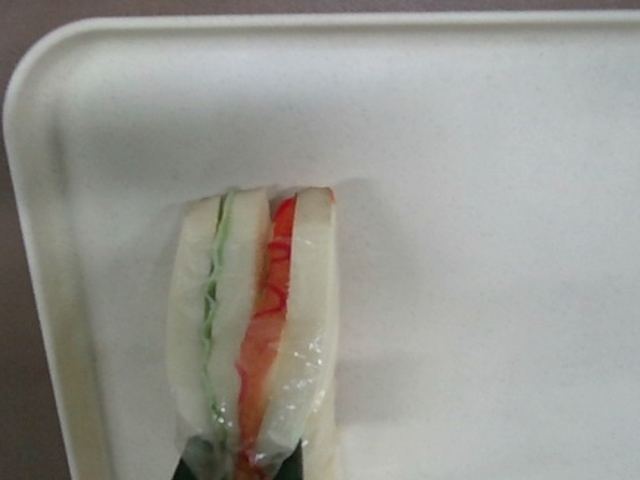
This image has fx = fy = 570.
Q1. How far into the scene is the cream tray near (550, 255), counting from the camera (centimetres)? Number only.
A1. 19.8

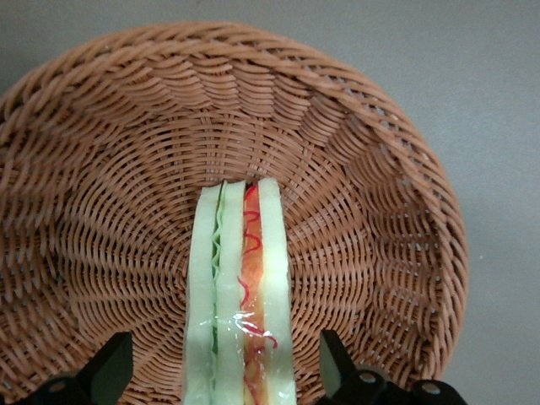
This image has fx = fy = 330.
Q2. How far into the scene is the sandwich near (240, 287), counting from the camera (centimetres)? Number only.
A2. 15.4

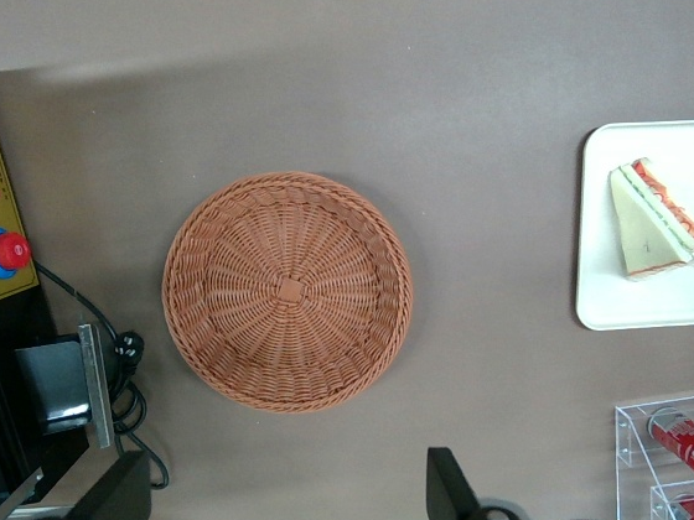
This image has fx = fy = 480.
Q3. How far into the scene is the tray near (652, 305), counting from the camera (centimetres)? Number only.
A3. 62.6

